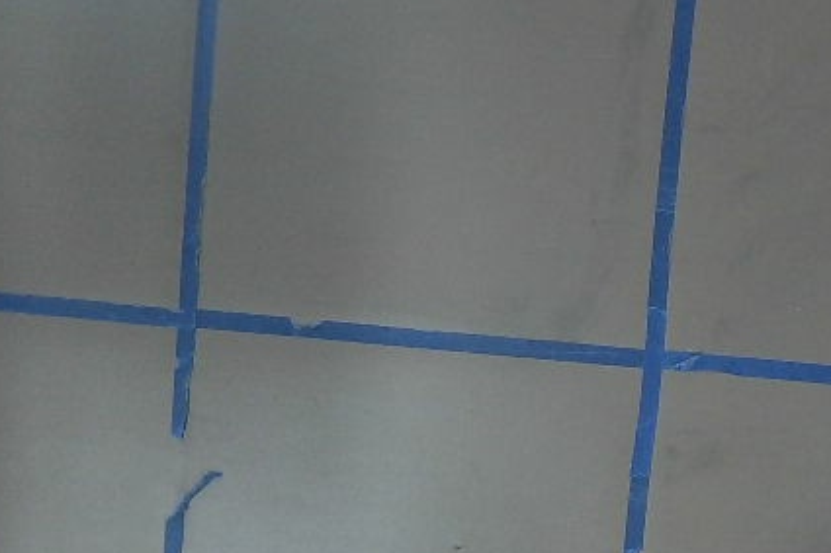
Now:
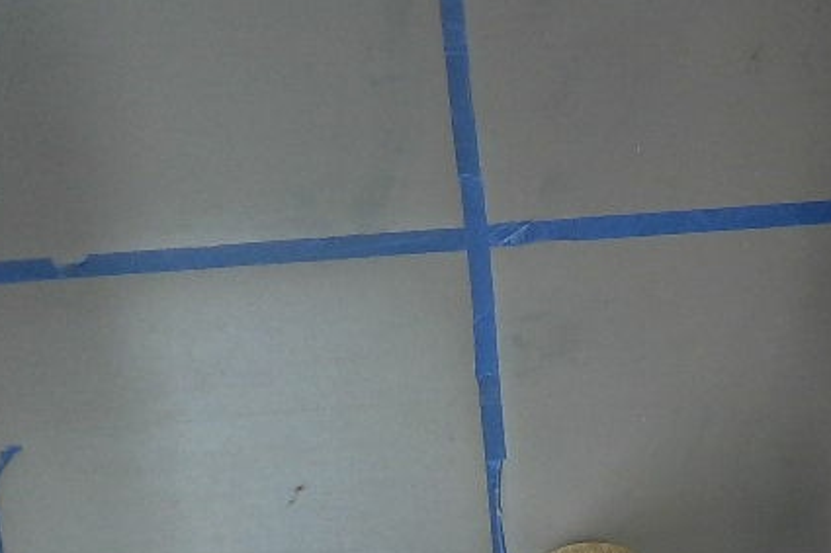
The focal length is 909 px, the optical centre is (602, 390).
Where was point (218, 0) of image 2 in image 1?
[480, 138]
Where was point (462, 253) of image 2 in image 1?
[639, 370]
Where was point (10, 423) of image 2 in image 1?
[218, 451]
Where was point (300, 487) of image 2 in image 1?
[458, 546]
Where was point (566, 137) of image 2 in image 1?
[741, 291]
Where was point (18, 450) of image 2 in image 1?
[218, 475]
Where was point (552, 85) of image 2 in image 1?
[738, 248]
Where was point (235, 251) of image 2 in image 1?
[449, 338]
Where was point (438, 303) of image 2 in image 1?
[610, 408]
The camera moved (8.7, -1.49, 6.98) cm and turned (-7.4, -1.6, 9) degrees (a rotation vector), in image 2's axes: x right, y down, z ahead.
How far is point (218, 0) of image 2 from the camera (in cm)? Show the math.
In image 1: (480, 138)
Lens distortion: small
Without the rotation = (480, 138) rotated by (7.4, 1.6, -9) degrees = (452, 30)
Shift in x = 452 − 218 = 234 px
Pixels from centre = 452 − 602 = -150 px
Depth = (focal length × move right − pixels from centre × move ahead) ÷ shift = (909 × 8.7 − (-150) × 6.98) ÷ 234 = (7908.3 − (-1047)) ÷ 234 = 8955.3 ÷ 234 = 38.3 cm
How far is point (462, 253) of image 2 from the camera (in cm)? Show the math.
In image 1: (639, 370)
Lens distortion: small
Without the rotation = (639, 370) rotated by (7.4, 1.6, -9) degrees = (652, 244)
Shift in x = 652 − 462 = 190 px
Pixels from centre = 652 − 602 = 50 px
Depth = (focal length × move right − pixels from centre × move ahead) ÷ shift = (909 × 8.7 − 50 × 6.98) ÷ 190 = (7908.3 − 349) ÷ 190 = 7559.3 ÷ 190 = 39.8 cm
